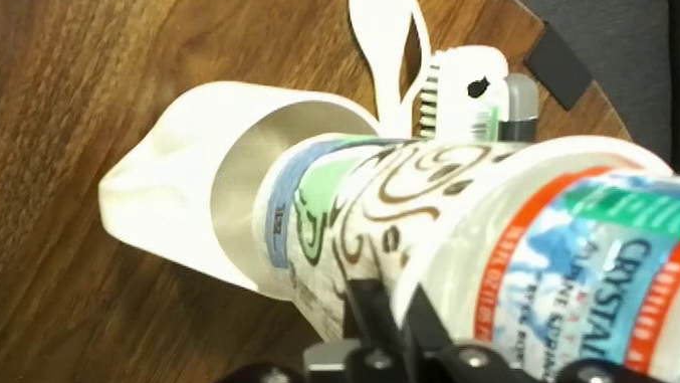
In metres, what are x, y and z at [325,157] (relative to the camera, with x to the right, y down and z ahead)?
(-0.005, -0.011, 0.239)

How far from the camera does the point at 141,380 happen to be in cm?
37.0

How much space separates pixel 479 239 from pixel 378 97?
0.812 ft

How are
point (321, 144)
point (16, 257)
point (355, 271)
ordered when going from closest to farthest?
1. point (355, 271)
2. point (321, 144)
3. point (16, 257)

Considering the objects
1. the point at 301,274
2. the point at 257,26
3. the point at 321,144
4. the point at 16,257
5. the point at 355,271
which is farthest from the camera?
the point at 257,26

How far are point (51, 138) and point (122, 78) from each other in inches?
1.67

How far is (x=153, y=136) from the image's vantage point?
1.060 feet

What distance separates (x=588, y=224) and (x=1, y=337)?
284mm

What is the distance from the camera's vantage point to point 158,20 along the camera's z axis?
0.34m

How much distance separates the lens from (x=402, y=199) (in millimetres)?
181

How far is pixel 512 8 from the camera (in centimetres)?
43.8

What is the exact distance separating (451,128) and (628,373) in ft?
0.94

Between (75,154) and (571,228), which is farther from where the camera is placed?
(75,154)

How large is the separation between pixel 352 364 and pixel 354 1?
287 mm

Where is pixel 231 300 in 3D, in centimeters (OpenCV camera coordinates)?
(-5.8, 5.8, 38.7)

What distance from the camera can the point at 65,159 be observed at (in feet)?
1.08

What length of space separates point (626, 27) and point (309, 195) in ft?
4.27

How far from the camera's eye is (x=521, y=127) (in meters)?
0.37

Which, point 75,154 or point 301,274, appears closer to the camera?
point 301,274

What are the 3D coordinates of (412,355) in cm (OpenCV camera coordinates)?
(1.3, 3.1, 13.9)

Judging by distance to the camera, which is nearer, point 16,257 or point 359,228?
point 359,228

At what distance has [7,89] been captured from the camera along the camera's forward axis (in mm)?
312

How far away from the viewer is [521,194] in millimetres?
162
